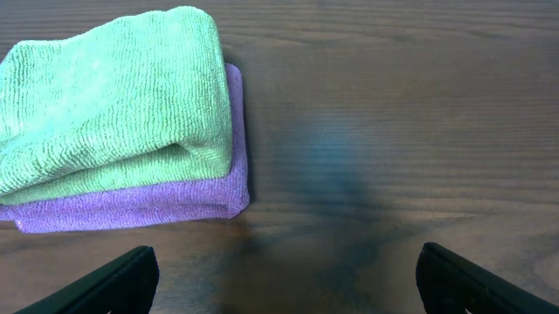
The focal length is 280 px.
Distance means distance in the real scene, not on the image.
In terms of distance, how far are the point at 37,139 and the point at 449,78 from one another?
0.980ft

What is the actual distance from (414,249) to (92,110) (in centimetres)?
19.9

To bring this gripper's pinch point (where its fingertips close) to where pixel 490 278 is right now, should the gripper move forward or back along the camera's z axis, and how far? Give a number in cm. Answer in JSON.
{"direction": "back", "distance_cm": 2.8}

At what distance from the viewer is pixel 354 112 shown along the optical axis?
234 millimetres

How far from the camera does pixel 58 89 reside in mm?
168

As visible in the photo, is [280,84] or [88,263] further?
[280,84]

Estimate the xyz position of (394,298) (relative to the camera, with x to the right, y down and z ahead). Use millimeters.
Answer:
(65, 82, 164)

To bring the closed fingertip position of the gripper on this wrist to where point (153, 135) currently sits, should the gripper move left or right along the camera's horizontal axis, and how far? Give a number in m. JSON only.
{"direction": "left", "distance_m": 0.058}

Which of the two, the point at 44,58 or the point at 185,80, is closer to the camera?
the point at 185,80

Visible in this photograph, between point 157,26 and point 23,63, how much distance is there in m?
0.086

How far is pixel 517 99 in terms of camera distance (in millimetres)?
238

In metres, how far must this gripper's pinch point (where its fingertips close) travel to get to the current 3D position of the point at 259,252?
0.089

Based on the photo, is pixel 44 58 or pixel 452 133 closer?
pixel 44 58

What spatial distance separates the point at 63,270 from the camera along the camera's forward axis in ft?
0.575

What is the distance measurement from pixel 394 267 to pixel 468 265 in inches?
4.22

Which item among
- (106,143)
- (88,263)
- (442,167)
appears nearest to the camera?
(106,143)

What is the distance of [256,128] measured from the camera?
22.8cm

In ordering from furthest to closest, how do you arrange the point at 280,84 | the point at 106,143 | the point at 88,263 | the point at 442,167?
the point at 280,84 → the point at 442,167 → the point at 88,263 → the point at 106,143

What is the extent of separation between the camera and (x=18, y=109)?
0.162 m

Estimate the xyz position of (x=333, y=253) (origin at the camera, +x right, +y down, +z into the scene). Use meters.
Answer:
(0.032, 0.060, 0.178)

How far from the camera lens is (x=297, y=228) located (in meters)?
0.186

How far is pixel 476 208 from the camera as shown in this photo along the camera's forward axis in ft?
0.625

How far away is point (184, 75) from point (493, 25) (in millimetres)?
317

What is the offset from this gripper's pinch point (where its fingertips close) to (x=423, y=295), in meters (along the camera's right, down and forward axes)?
(0.047, 0.011, -0.004)

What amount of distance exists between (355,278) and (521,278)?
0.325 ft

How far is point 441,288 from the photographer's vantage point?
81 mm

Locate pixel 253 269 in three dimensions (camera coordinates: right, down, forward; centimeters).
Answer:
(-1.7, 6.9, 17.4)
